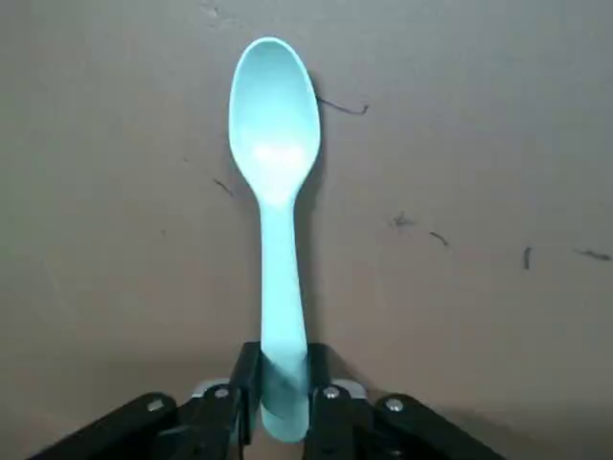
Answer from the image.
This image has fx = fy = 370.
[request] Between pixel <324, 342> and pixel <459, 321>, which is at greater depth?
[reply] pixel <324, 342>
[request] Say how far pixel <581, 292> is from pixel <429, 401>. (Unit: cm)
[reply] 6.8 centimetres
[request] Can you tell me which is farther away, pixel <429, 401> or pixel <163, 294>?
[reply] pixel <163, 294>
[request] Camera-to-pixel <143, 154> range? (Unit: cm)
[reply] 17.1 centimetres
